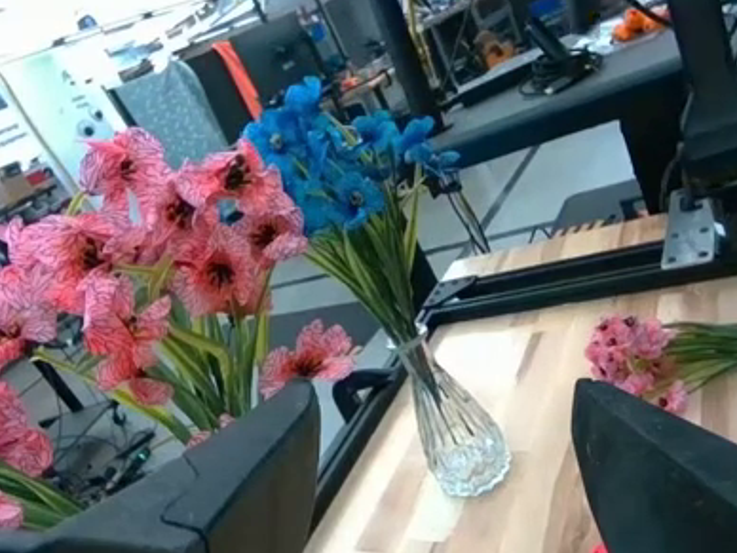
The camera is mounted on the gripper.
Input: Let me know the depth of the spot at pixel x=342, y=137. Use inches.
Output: Around 14.2 inches.
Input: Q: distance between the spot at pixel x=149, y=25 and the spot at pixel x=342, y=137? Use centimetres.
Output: The distance is about 556.5 centimetres.
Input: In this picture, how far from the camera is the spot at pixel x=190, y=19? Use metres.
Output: Close to 5.244 metres.
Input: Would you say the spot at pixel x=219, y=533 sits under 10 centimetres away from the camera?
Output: Yes
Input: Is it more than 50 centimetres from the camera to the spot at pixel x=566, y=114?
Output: Yes
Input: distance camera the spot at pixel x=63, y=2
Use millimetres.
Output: It's about 5051 millimetres away.
